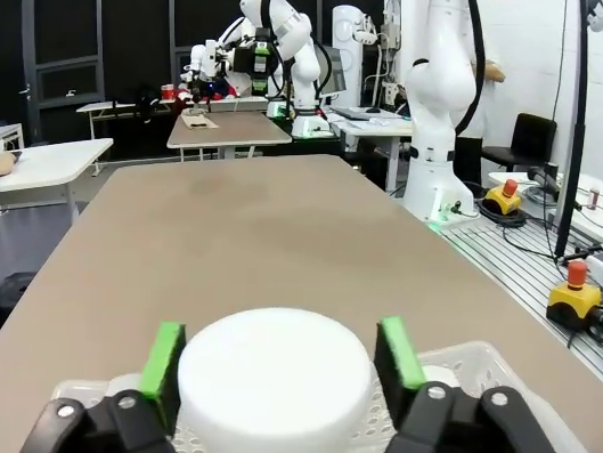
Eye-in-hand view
Input: Camera-wise, the point at x=302, y=199 or the white cap @ x=275, y=389, which is closer?
Output: white cap @ x=275, y=389
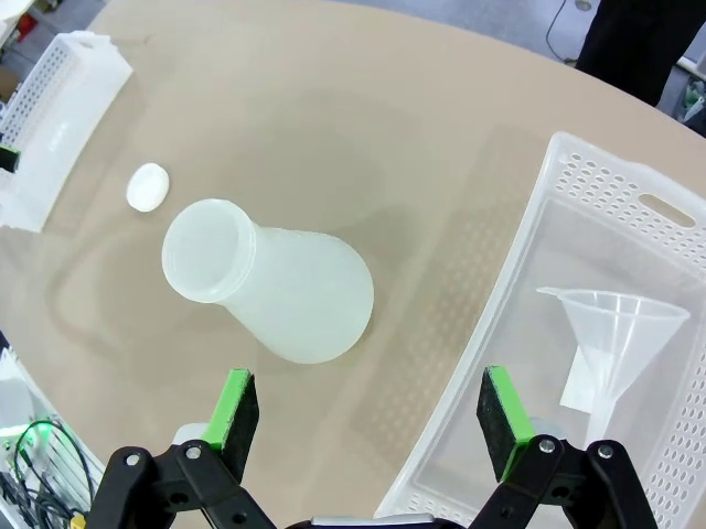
Input: Camera-wise, the point at x=119, y=236 or the point at x=511, y=368, which is closer?
Output: point at x=511, y=368
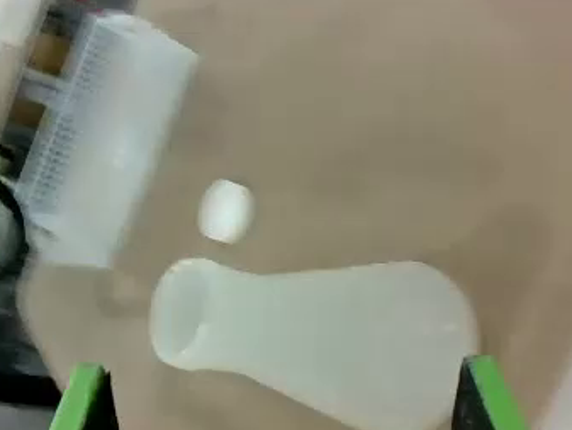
Input: Camera-wise, the empty translucent conical flask @ x=319, y=327 or the small round white lid @ x=223, y=211, which is closer?
Output: empty translucent conical flask
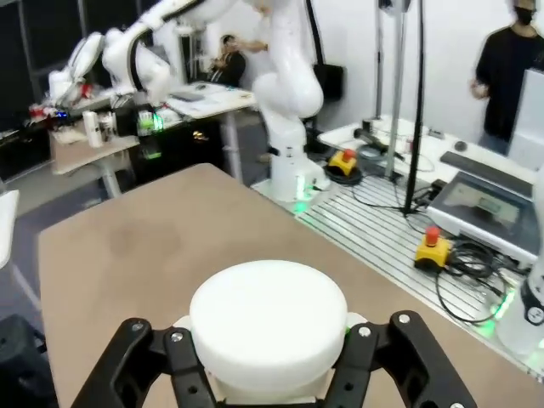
Input: Camera-wise, the point at x=181, y=98 or the point at x=47, y=105, which is closer?
Output: point at x=181, y=98
